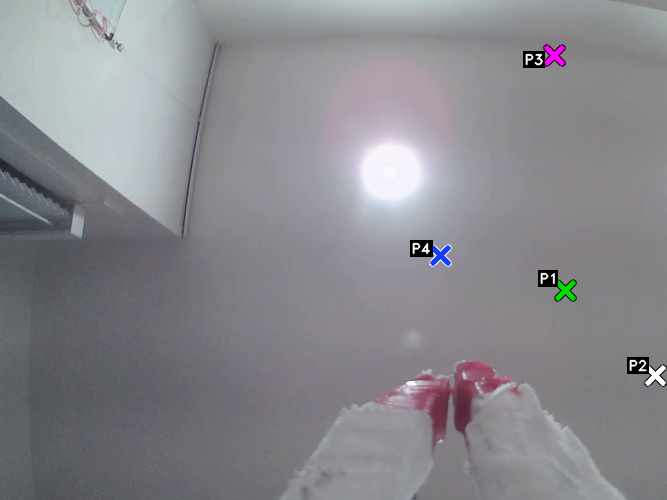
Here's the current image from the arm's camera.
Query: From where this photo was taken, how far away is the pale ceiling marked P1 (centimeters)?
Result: roughly 82.9cm
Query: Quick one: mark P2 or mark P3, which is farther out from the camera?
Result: mark P3
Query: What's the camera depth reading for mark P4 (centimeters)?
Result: roughly 87.1cm
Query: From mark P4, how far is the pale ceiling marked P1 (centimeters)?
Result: roughly 19.7cm
